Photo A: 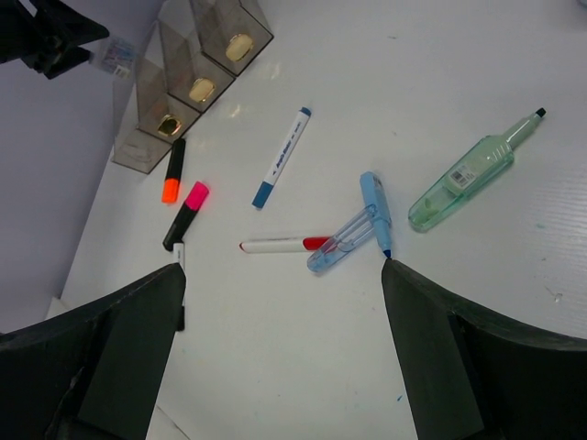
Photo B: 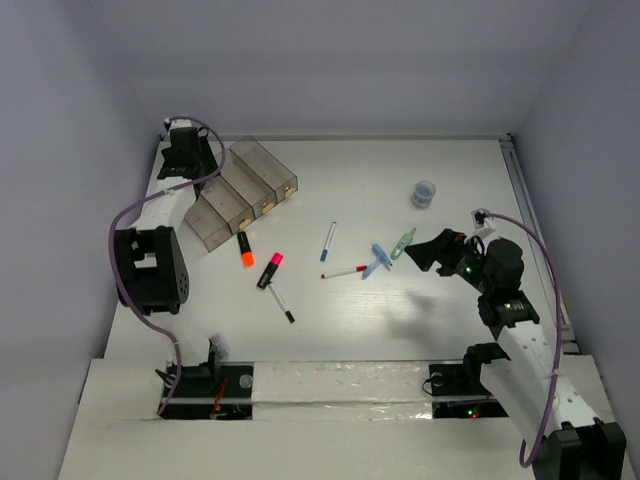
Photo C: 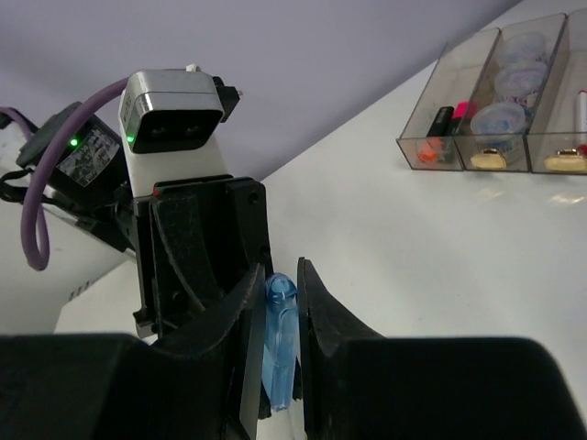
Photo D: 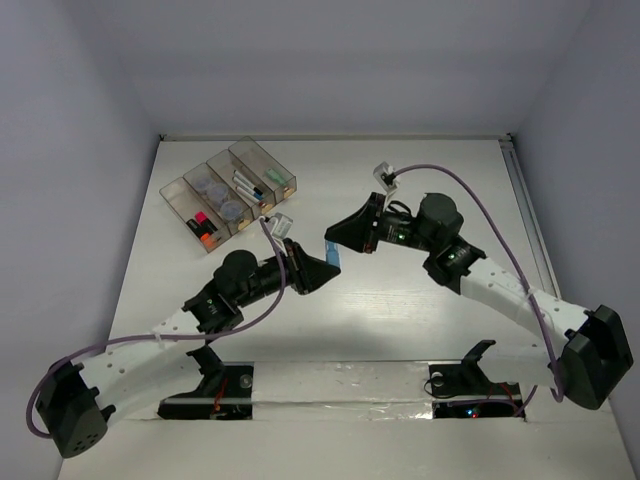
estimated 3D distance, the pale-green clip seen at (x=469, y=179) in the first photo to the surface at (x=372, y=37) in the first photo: 7.9 inches
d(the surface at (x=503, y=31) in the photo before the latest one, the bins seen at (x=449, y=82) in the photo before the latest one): 4.0 inches
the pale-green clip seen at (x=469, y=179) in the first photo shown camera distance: 10.1 inches
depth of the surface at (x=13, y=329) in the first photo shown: 27.9 inches
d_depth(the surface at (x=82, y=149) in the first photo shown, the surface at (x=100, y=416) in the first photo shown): 26.0 inches
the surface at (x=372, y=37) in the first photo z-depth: 14.5 inches
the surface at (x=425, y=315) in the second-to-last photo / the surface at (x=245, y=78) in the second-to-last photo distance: 19.2 inches
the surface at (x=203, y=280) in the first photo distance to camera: 17.5 inches
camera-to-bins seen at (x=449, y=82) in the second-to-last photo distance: 23.3 inches
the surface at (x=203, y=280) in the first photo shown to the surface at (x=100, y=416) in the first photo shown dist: 14.4 inches
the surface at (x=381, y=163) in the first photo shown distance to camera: 12.6 inches
